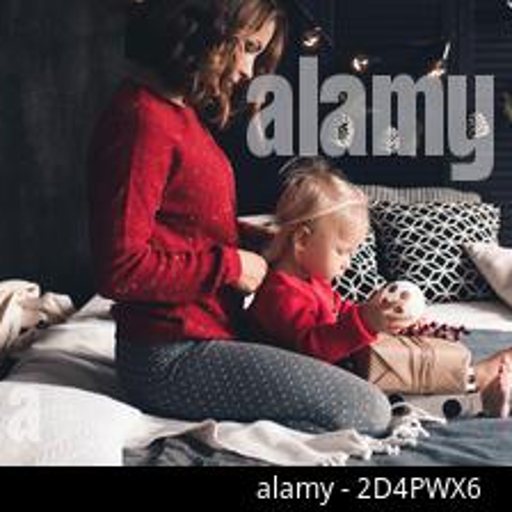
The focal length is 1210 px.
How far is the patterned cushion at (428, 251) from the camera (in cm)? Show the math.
Opposite edges: (371, 226), (501, 226)
True size ≈ 36.6 cm
Size in pixels = 501 - 371 = 130 px
Distance from the camera = focal length × true size / size in pixels = 1210 × 36.6 / 130 = 340.7 cm
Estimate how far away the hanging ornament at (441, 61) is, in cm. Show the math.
Opposite edges: (450, 41), (429, 76)
True size ≈ 12.6 cm
Size in pixels = √((450 - 429)² + (76 - 41)²) = 41 px
Distance from the camera = focal length × true size / size in pixels = 1210 × 12.6 / 41 = 371.9 cm
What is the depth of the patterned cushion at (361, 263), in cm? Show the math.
Opposite edges: (376, 233), (337, 291)
True size ≈ 19.2 cm
Size in pixels = √((376 - 337)² + (291 - 233)²) = 70 px
Distance from the camera = focal length × true size / size in pixels = 1210 × 19.2 / 70 = 331.9 cm
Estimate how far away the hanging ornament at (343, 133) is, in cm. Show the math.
Opposite edges: (346, 114), (344, 148)
True size ≈ 10.4 cm
Size in pixels = √((346 - 344)² + (148 - 114)²) = 34 px
Distance from the camera = focal length × true size / size in pixels = 1210 × 10.4 / 34 = 370.1 cm
